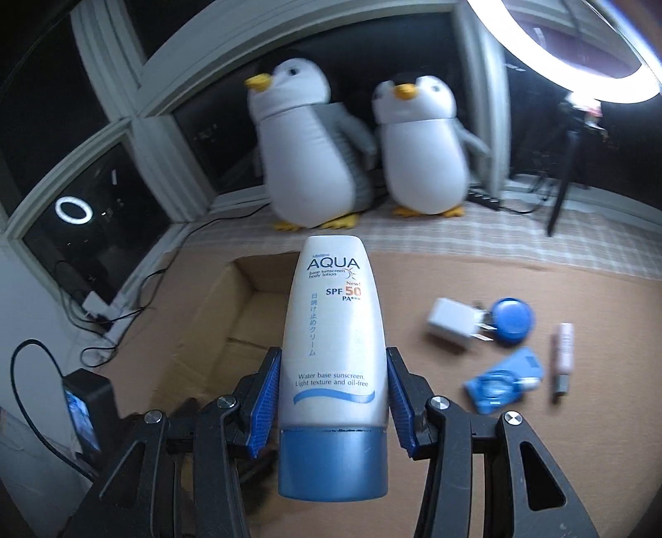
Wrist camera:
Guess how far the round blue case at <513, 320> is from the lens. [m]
Roughly 0.206 m.
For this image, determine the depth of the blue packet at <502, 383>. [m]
Roughly 0.175 m.
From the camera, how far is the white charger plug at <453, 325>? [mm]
Roughly 217 mm.
